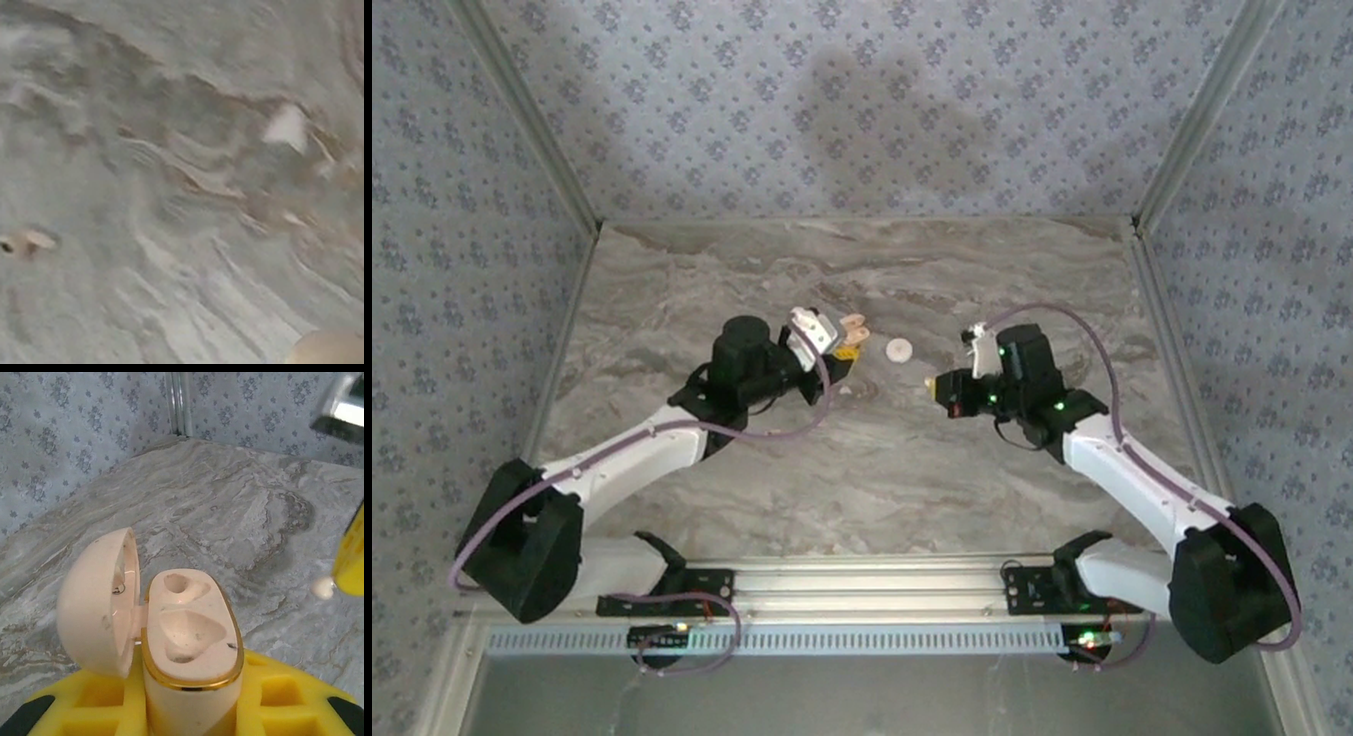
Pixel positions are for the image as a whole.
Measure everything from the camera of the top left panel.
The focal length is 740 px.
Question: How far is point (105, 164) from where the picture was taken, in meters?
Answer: About 0.358 meters from the camera.

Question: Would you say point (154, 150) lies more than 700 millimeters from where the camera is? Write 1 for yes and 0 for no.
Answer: 0

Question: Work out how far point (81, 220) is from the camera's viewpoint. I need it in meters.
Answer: That's 0.358 meters.

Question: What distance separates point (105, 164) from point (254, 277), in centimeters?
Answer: My estimate is 11.0 centimeters.

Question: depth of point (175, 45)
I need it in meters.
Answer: The camera is 0.347 meters from point (175, 45).

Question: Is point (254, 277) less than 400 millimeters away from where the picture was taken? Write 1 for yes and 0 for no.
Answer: 1

